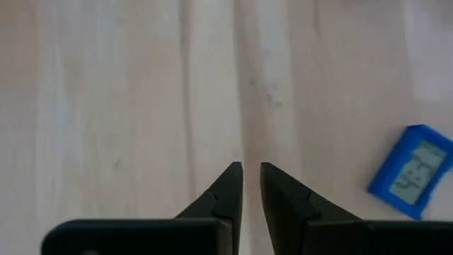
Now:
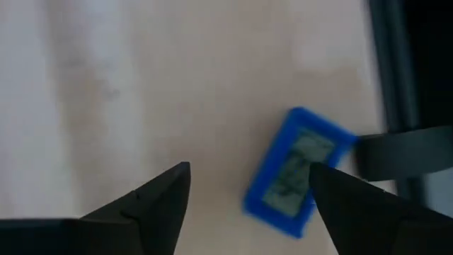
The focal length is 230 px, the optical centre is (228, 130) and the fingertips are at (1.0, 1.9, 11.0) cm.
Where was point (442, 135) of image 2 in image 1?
out of view
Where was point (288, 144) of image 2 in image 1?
[409, 151]
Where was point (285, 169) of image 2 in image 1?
[406, 169]
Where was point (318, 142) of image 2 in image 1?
[432, 151]
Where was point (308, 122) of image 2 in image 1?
[426, 136]
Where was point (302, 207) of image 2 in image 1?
[421, 198]
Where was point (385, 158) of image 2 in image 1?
out of view
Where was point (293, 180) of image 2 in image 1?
[412, 177]
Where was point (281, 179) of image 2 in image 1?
[403, 176]
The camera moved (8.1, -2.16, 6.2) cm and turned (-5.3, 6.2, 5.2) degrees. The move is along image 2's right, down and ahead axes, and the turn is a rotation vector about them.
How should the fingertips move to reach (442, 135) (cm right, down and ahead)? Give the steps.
Match in image 1: out of view, so can't triangulate
Depth: about 12.1 cm
Right of the camera = (x - centre x) * depth / focal length = (442 - 228) * 12.1 / 230 = 11.3 cm
Down from the camera = (y - centre y) * depth / focal length = (135 - 130) * 12.1 / 230 = 0.3 cm
From the fingertips = (right, down, depth) - fingertips = (11.3, 0.3, 12.1) - (1.0, 1.9, 11.0) = (10.3, -1.6, 1.1) cm
If I closed now, would that point be between the fingertips? no
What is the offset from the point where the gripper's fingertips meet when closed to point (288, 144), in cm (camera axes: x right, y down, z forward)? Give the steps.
Match in image 1: (409, 151)
Lens distortion: small
Corrected for the turn = (409, 151) rotated by (5.3, -6.2, -5.2) degrees = (372, 115)
Parallax in x = 372 - 288 = 84 px
Pixels from centre = 372 - 228 = 144 px
Depth = (focal length * move right - pixels from centre * move ahead) / parallax = (230 * 8.1 - 144 * 6.2) / 84 = (1863 - 892.8) / 84 = 970.2 / 84 = 11.6 cm
Right of the camera = (x - centre x) * depth / focal length = (288 - 228) * 11.6 / 230 = 3.0 cm
Down from the camera = (y - centre y) * depth / focal length = (144 - 130) * 11.6 / 230 = 0.7 cm
From the fingertips = (right, down, depth) - fingertips = (3.0, 0.7, 11.6) - (1.0, 1.9, 11.0) = (2.0, -1.2, 0.6) cm
If I closed now, would that point be between the fingertips? maybe
